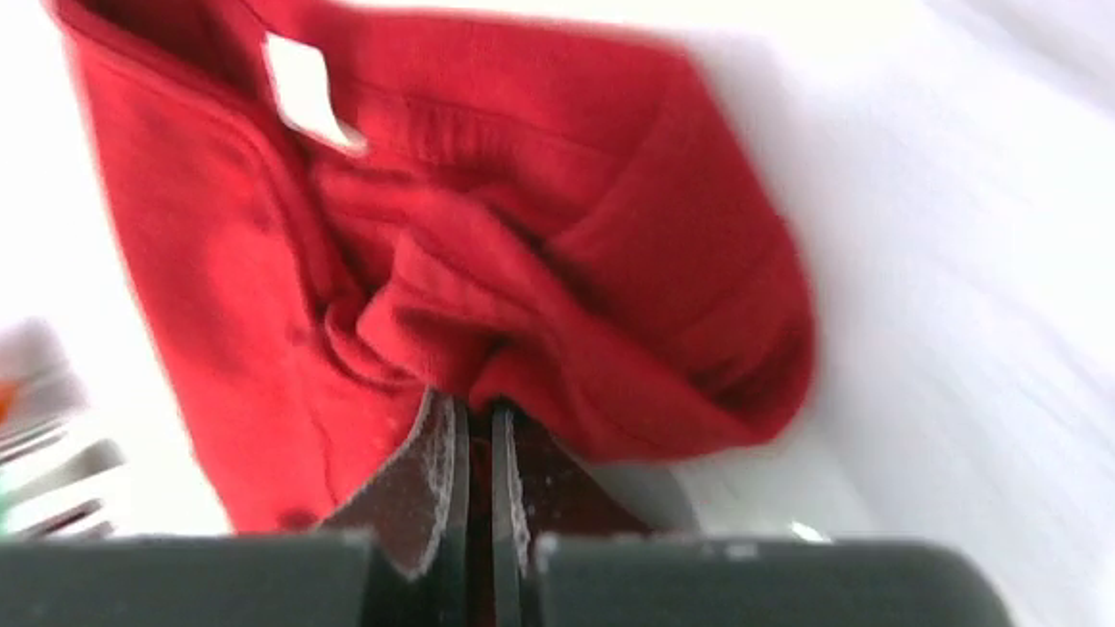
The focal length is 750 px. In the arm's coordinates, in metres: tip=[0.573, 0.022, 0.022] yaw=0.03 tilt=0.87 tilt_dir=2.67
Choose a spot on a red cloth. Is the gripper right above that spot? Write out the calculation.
Red cloth: at (552, 235)
Spot straight below the gripper: (508, 378)
Offset right in the image ≈ 0.019 m
Offset up in the image ≈ 0.041 m
Image right, in the arm's axes = (cos(yaw), sin(yaw)) = (cos(0.03), sin(0.03)) = (1.000, 0.030)
Image up, in the arm's axes = (-sin(yaw), cos(yaw)) = (-0.030, 1.000)
Move = offset right * image right + offset up * image up = 0.019 * (1.000, 0.030) + 0.041 * (-0.030, 1.000) = (0.018, 0.042) m
Goal = tip + move = (0.573, 0.022) + (0.018, 0.042) = (0.591, 0.064) m
Length of the move = sqrt(0.018^2 + 0.042^2) = 0.046 m
Lined up (within 0.02 m)? 0.046 >= 0.02, so no
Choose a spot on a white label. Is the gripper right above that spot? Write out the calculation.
White label: at (297, 64)
Spot straight below the gripper: (508, 378)
Offset right in the image ≈ -0.047 m
Offset up in the image ≈ 0.057 m
Image right, in the arm's axes = (cos(yaw), sin(yaw)) = (cos(0.03), sin(0.03)) = (1.000, 0.030)
Image up, in the arm's axes = (-sin(yaw), cos(yaw)) = (-0.030, 1.000)
Move = offset right * image right + offset up * image up = -0.047 * (1.000, 0.030) + 0.057 * (-0.030, 1.000) = (-0.049, 0.056) m
Goal = tip + move = (0.573, 0.022) + (-0.049, 0.056) = (0.524, 0.078) m
Length of the move = sqrt((-0.049)^2 + 0.056^2) = 0.074 m
Lined up (within 0.02 m)? 0.074 >= 0.02, so no
